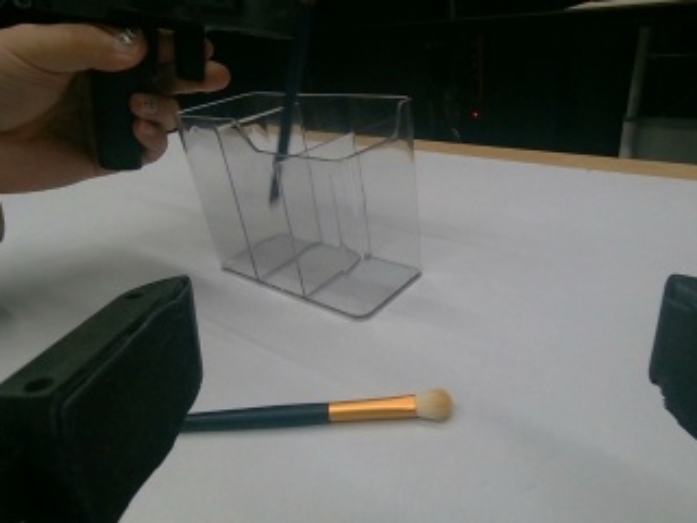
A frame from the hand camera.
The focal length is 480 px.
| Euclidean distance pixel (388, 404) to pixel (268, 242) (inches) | 5 |
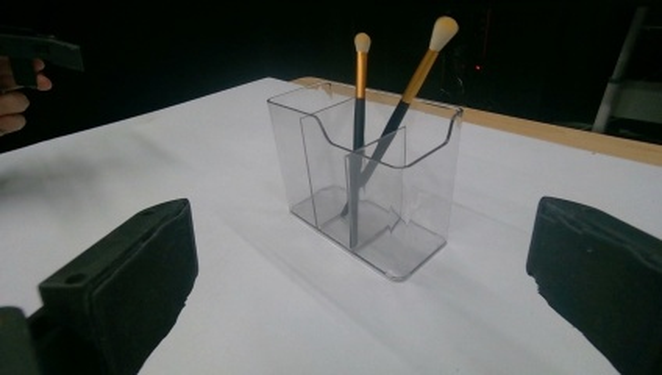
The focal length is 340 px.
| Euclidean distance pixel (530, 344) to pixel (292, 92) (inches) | 9 |
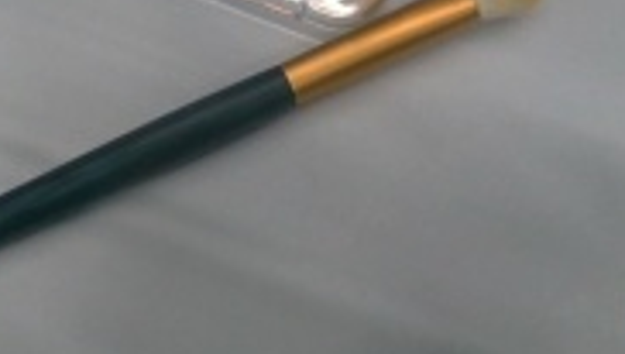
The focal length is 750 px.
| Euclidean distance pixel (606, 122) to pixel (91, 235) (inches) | 4 |
